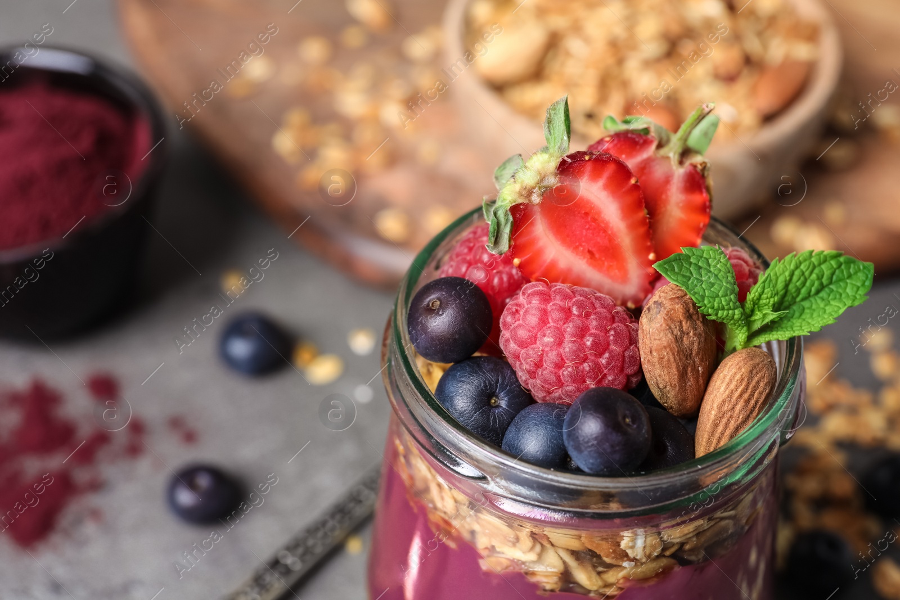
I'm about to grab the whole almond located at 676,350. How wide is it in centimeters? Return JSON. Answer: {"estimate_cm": 1.2}
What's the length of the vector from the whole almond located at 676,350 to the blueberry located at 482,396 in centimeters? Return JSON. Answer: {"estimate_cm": 3.1}
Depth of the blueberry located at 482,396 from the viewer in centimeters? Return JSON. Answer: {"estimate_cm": 20.9}
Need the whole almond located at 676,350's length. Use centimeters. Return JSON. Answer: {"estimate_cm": 2.1}
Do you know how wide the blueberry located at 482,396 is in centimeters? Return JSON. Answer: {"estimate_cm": 1.3}
